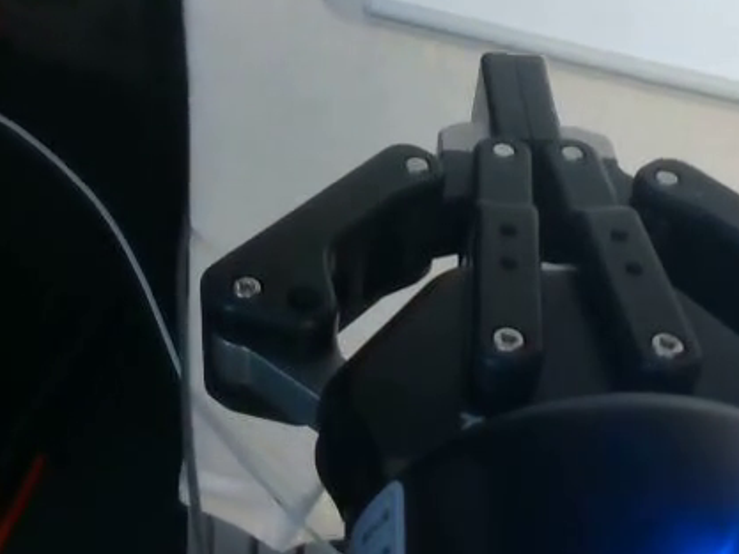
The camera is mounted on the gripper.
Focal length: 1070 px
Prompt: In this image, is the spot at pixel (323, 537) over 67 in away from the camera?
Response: no

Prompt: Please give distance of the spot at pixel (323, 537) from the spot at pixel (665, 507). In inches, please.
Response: 31.0

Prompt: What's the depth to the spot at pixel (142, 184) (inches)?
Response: 64.5

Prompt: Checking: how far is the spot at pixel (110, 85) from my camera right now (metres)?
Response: 1.609

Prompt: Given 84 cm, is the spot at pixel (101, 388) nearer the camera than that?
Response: no

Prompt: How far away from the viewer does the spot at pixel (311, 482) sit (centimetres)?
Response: 84.4

